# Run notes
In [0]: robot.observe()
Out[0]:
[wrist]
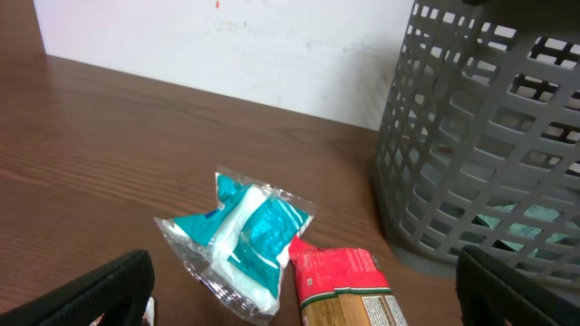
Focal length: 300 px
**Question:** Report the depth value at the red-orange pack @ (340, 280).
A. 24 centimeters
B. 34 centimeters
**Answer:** A

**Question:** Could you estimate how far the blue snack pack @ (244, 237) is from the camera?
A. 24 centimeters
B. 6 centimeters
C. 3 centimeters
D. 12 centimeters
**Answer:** A

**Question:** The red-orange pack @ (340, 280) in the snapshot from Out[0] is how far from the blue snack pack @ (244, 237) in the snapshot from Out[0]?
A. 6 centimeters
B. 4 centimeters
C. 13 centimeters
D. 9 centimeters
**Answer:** D

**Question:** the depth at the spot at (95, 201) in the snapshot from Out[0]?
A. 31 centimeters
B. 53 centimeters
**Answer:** A

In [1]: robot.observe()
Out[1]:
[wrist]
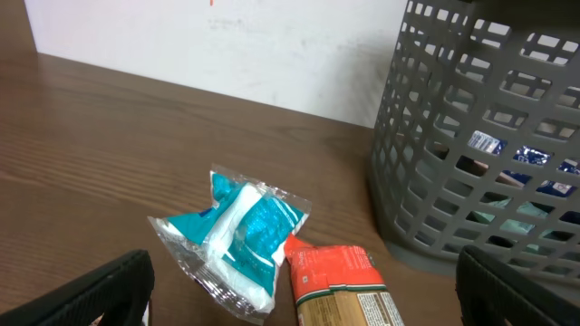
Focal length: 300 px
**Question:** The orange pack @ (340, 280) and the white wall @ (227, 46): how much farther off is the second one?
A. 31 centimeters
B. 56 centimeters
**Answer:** A

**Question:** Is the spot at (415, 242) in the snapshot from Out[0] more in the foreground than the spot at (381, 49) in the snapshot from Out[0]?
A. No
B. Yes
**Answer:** B

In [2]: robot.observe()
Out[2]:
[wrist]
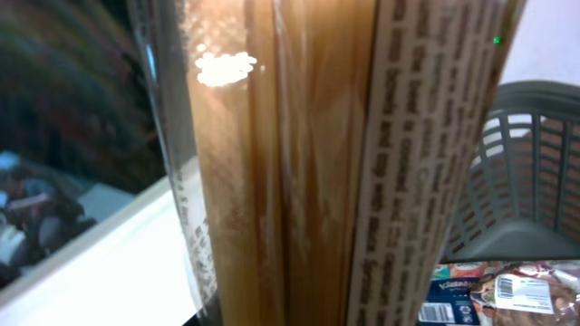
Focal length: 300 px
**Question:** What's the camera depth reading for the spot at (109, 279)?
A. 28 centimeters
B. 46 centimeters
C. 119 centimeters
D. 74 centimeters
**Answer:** B

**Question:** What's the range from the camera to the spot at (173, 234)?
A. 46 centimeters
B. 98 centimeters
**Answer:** A

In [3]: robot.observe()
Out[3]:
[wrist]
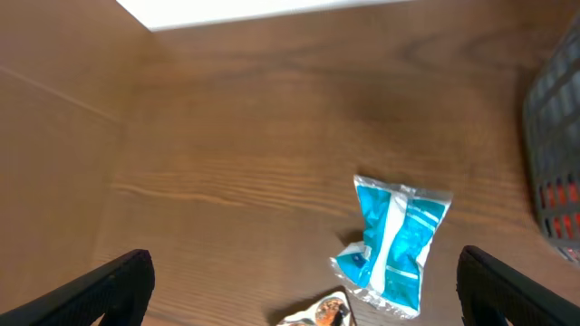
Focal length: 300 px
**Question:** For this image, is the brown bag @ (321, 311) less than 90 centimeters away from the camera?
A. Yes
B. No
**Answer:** A

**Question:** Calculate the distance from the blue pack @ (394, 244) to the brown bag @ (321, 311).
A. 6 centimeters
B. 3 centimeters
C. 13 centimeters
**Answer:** C

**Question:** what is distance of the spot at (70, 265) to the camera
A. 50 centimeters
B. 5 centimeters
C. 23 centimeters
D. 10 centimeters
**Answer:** A

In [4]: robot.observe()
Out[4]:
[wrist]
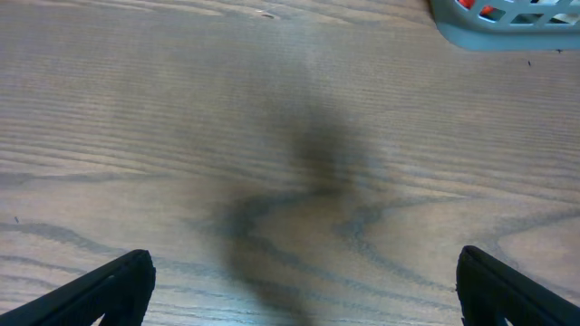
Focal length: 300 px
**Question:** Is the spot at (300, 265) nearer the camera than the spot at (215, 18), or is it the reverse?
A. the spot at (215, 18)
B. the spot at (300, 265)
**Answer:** B

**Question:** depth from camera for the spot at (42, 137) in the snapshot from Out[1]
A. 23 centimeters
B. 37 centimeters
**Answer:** B

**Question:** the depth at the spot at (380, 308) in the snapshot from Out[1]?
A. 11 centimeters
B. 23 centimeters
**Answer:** B

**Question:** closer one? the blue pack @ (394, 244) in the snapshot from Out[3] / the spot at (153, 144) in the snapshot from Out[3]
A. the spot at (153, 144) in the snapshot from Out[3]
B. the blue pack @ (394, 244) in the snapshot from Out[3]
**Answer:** B

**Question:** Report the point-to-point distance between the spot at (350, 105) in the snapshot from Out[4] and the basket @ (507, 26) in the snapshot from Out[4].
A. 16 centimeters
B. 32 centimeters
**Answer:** A

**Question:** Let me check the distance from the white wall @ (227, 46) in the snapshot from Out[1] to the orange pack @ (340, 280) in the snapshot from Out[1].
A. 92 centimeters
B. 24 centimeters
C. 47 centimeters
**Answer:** C

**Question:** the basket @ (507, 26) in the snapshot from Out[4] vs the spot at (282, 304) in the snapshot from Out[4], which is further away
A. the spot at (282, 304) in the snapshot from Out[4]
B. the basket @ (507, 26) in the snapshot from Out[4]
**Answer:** B

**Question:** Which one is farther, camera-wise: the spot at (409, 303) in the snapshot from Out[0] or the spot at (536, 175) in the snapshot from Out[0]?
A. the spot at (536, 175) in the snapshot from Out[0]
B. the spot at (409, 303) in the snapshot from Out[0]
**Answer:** B

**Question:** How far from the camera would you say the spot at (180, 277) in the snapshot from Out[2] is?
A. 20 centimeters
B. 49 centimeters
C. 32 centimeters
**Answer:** B

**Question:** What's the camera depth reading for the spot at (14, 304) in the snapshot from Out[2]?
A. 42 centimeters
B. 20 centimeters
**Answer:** A

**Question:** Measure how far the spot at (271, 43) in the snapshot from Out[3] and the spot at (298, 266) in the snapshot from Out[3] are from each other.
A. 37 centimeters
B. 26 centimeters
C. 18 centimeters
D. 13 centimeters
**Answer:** A

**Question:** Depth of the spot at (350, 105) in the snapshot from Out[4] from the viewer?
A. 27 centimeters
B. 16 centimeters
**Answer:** A

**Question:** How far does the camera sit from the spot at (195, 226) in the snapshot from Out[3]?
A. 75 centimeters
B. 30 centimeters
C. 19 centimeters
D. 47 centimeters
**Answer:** D

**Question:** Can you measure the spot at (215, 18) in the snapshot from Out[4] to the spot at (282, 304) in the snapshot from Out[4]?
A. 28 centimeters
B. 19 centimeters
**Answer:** A

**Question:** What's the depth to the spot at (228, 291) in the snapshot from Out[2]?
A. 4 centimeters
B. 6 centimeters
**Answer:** B

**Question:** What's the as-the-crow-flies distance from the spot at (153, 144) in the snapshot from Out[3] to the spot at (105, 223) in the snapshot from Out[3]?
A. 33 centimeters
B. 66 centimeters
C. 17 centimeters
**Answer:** C

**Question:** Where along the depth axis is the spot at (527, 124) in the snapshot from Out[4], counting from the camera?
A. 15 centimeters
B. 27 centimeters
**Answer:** B

